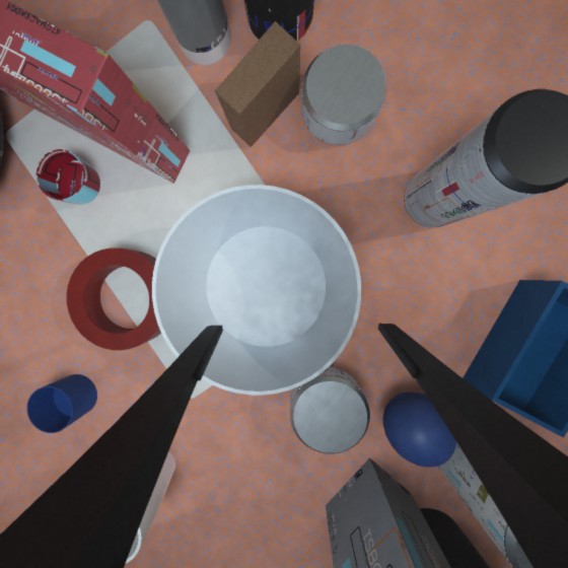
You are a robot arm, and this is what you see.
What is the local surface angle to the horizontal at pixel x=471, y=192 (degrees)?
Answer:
approx. 90°
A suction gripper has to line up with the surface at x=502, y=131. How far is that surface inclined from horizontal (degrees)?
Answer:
approx. 1°
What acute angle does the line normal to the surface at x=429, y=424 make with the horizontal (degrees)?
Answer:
approx. 53°
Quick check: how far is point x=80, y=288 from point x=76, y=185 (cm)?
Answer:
approx. 12.2 centimetres
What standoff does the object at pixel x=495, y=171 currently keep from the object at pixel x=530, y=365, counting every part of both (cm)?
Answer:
approx. 10.1 centimetres
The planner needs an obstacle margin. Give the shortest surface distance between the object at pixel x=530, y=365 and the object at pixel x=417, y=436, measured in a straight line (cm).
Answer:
approx. 4.1 centimetres
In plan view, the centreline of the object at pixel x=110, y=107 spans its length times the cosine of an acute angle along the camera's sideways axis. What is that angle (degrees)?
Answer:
approx. 28°
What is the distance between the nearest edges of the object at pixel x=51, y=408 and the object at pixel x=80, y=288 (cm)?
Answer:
approx. 5.9 centimetres
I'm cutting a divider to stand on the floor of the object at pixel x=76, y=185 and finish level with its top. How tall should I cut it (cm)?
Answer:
approx. 1.9 centimetres
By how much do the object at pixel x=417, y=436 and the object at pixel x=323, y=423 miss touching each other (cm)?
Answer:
approx. 1.5 centimetres
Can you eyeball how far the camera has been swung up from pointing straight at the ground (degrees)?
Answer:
approx. 3°
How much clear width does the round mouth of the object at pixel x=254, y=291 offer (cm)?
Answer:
approx. 17.2 centimetres
